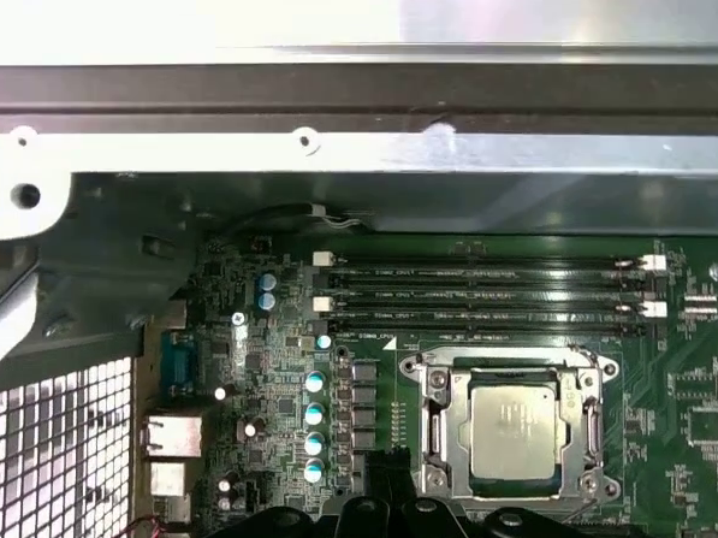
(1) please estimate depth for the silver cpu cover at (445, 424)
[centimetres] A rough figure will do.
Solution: 22
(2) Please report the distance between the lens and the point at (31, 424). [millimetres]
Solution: 133
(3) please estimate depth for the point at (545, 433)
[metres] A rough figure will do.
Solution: 0.22
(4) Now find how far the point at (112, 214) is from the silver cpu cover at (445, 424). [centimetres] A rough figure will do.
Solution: 17
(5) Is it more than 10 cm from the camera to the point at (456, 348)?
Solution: Yes.
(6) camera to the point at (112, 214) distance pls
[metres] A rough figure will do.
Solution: 0.12
